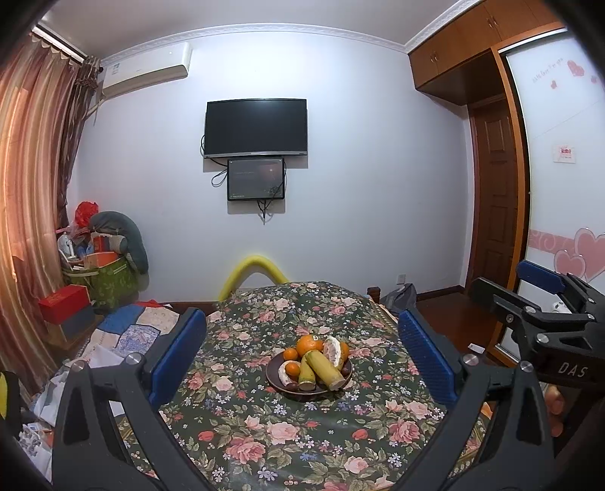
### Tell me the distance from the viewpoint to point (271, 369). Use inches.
18.7 inches.

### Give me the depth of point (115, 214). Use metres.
1.291 metres.

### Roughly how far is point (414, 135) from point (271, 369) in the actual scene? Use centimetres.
206.3 centimetres.

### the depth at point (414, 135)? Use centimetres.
173.1 centimetres.

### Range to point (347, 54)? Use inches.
58.7 inches.

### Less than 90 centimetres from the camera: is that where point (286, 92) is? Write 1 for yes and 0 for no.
0

